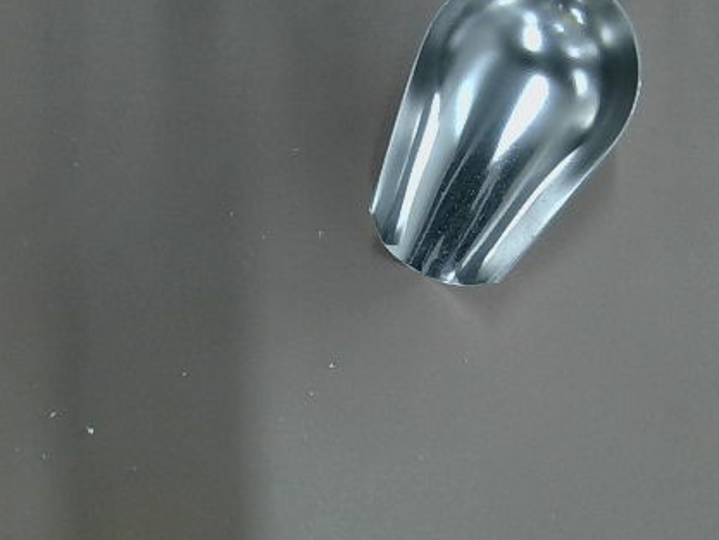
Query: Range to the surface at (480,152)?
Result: Approx. 36.3cm
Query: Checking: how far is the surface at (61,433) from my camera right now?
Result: Approx. 38.6cm
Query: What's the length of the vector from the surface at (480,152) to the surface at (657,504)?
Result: Approx. 19.2cm
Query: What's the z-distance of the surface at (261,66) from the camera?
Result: Approx. 38.7cm
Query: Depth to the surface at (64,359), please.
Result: Approx. 38.6cm
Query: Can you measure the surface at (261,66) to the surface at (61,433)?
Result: Approx. 20.1cm
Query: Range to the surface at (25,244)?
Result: Approx. 38.7cm
